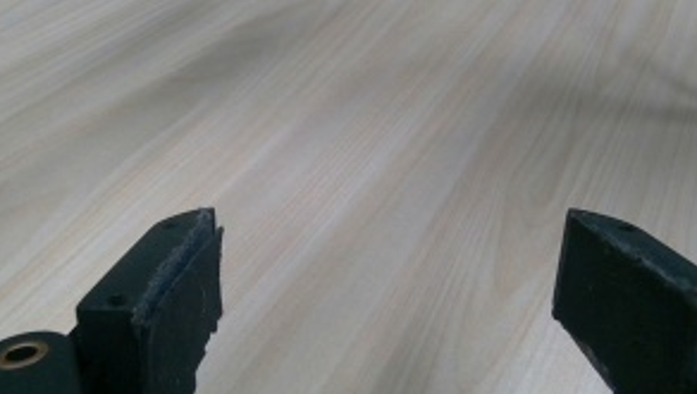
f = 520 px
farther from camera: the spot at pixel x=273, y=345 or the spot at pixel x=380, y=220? The spot at pixel x=380, y=220
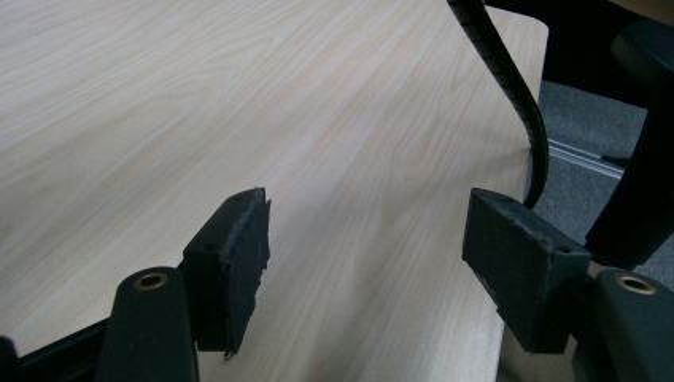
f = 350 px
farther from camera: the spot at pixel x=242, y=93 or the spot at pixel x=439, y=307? The spot at pixel x=242, y=93
